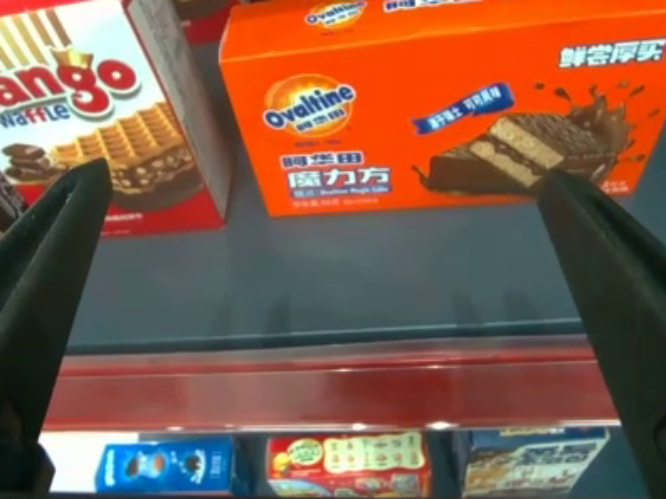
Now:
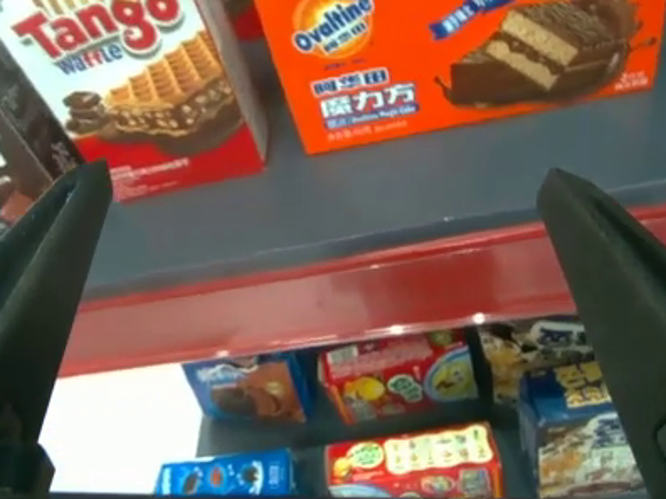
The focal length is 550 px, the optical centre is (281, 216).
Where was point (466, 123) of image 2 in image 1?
[439, 206]
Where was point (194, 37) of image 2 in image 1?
[152, 107]
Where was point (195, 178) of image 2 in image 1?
[149, 230]
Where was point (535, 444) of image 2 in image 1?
[465, 461]
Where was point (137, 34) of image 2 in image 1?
[86, 98]
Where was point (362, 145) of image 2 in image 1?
[329, 214]
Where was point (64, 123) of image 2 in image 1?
[4, 170]
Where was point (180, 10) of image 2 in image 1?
[137, 81]
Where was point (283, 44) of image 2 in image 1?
[252, 119]
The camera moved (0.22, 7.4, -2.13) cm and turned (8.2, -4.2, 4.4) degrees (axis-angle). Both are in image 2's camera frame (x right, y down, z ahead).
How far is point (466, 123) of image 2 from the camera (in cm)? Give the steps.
Match in image 1: (439, 206)
Lens distortion: small
Corrected for the turn = (439, 206) rotated by (-8.2, 4.2, -4.4) degrees = (487, 272)
Shift in y = 272 - 123 = 149 px
Pixels from centre = 272 - 216 = 56 px
Depth = (focal length * move down - pixels from centre * move ahead) / shift = (550 * 7.4 - 56 * (-2.13)) / 149 = (4070 - (-119.28)) / 149 = 4189.28 / 149 = 28.1 cm
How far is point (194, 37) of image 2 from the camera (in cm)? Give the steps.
Match in image 1: (152, 107)
Lens distortion: small
Corrected for the turn = (152, 107) rotated by (-8.2, 4.2, -4.4) degrees = (191, 196)
Shift in y = 196 - 37 = 159 px
Pixels from centre = 196 - 216 = -20 px
Depth = (focal length * move down - pixels from centre * move ahead) / shift = (550 * 7.4 - (-20) * (-2.13)) / 159 = (4070 - 42.6) / 159 = 4027.4 / 159 = 25.3 cm
